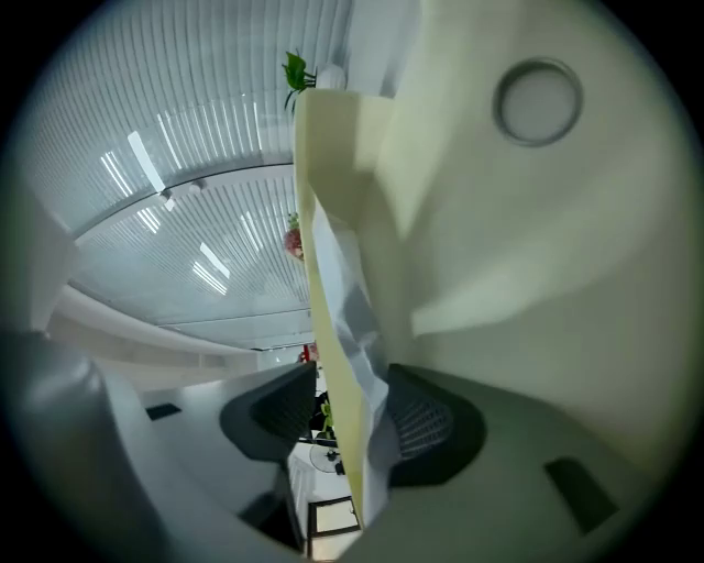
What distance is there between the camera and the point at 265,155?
0.299m

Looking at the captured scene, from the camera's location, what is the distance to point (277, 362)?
10.601 feet

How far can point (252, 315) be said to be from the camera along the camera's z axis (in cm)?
111.8

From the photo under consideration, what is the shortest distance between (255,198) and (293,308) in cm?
92.8

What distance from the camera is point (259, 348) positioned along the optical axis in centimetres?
284.3

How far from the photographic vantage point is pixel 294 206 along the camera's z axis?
0.450 m

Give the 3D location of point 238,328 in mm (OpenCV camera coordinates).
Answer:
(-1073, 460, 1352)

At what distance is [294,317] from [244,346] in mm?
1889

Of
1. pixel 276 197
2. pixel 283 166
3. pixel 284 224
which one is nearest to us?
pixel 283 166

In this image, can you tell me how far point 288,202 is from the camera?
0.433 metres

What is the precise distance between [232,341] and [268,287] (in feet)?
5.761

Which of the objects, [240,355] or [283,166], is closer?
[283,166]

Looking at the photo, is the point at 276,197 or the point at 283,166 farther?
the point at 276,197

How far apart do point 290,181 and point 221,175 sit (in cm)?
17.1

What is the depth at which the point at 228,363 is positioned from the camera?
299.3 cm

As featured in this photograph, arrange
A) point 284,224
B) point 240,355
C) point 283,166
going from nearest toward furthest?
point 283,166, point 284,224, point 240,355

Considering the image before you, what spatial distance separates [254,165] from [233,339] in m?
2.186

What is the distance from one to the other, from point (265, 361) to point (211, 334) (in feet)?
7.225

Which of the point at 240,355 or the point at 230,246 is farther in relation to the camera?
the point at 240,355

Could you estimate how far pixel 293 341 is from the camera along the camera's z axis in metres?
2.728

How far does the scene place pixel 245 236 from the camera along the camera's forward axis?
493mm

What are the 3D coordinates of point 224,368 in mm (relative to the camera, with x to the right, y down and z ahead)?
(-2784, 1962, 2850)

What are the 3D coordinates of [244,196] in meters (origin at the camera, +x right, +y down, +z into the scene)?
(-0.283, -0.219, 0.366)
